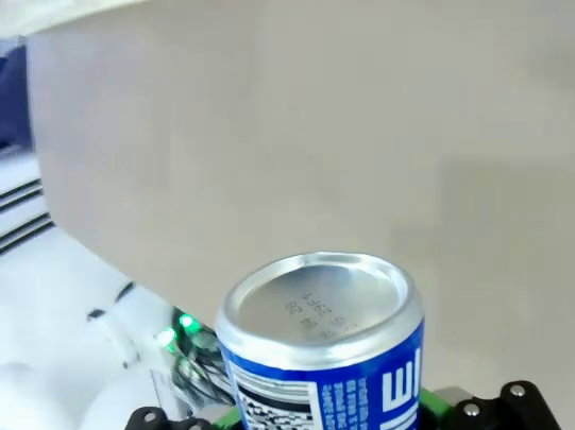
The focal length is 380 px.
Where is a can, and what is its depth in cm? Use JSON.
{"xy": [320, 329], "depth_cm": 8.8}
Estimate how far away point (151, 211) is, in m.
0.39
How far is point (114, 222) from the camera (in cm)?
43.4
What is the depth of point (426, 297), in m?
0.28
